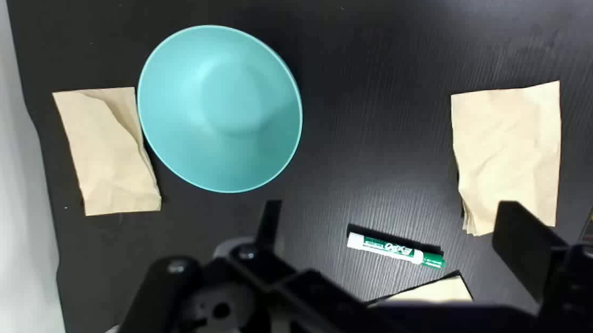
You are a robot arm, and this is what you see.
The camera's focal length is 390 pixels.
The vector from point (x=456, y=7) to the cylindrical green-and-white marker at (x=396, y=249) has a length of 11 inches.
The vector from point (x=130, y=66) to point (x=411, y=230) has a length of 16 inches.
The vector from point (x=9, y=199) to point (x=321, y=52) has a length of 19 inches.
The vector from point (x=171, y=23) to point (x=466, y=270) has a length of 18 inches.
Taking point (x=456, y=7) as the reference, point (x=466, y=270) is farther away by 4 inches.
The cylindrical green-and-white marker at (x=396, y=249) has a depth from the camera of 19 inches.
